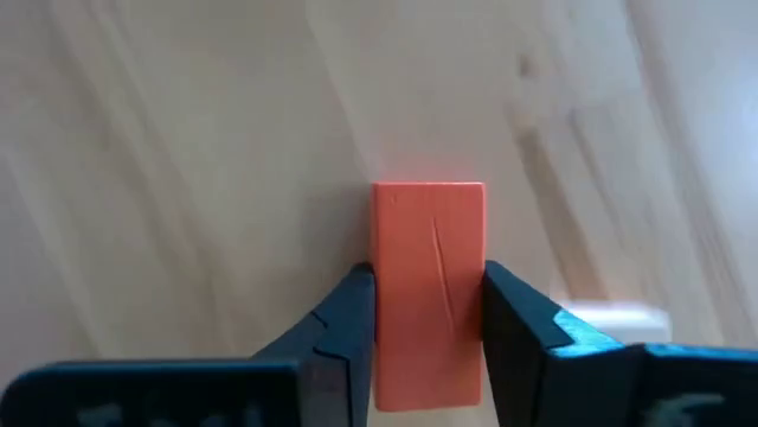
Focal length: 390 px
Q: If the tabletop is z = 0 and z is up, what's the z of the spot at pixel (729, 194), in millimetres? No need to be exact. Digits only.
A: 0
